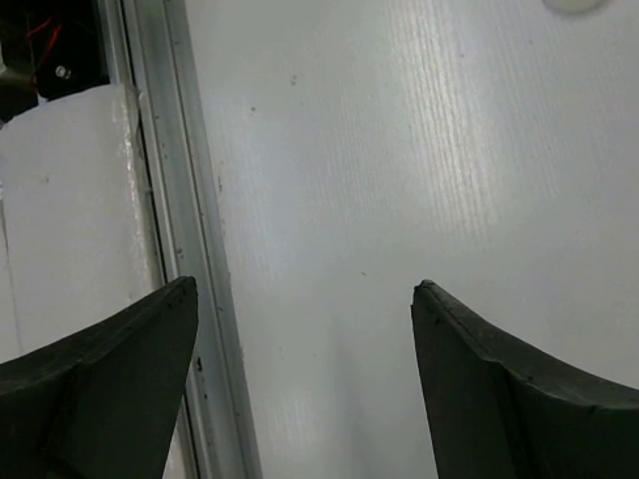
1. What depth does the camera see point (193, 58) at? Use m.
I'd say 0.436 m.
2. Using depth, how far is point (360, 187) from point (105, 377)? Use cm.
Just about 31.8 cm.
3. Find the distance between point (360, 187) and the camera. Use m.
Close to 0.394 m.
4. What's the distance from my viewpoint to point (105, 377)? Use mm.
Point (105, 377) sits about 89 mm away.
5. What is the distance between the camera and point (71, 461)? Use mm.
Maybe 78 mm.
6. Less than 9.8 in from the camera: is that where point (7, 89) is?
Nope.
